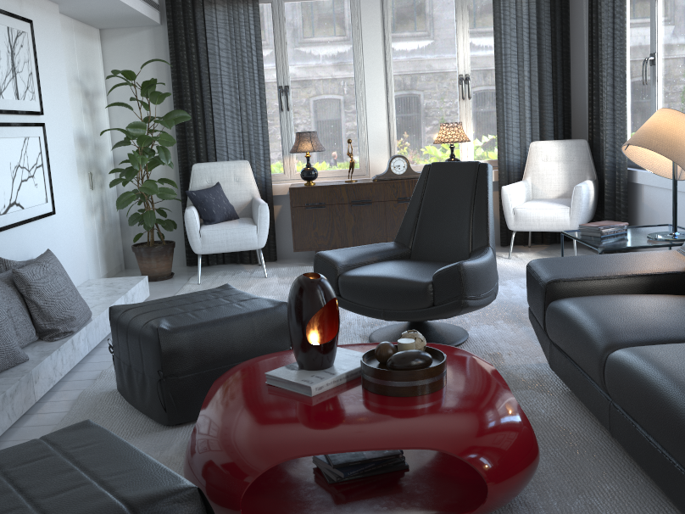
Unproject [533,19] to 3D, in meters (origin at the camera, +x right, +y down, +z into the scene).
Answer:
(1.45, -1.80, 5.67)

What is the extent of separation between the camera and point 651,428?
1950 mm

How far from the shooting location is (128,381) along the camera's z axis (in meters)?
2.93

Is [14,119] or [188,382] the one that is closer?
[188,382]

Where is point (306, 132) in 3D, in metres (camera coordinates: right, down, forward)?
(-0.26, -0.91, 5.49)

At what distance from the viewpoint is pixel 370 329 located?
12.6 feet

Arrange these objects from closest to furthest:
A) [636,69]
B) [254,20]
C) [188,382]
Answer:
[188,382] < [636,69] < [254,20]

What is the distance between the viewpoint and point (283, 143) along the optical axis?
233 inches

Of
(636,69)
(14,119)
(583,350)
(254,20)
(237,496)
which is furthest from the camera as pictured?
(254,20)

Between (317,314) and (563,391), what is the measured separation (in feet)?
3.60

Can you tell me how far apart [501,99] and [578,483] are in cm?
412

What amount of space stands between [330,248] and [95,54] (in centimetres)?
230

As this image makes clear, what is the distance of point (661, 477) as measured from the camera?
6.40 ft

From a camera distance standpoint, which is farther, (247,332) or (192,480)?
(247,332)

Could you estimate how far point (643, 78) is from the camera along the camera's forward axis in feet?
16.0

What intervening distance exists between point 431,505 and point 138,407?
1336 mm

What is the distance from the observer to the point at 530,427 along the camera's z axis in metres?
1.99

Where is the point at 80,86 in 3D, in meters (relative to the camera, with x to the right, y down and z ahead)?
(-1.85, -1.20, 5.25)

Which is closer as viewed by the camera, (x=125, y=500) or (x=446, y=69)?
(x=125, y=500)

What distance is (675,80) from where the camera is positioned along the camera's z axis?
463 centimetres

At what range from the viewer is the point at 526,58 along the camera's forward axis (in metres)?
5.76

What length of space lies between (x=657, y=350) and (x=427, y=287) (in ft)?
3.95

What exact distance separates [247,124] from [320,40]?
0.87m
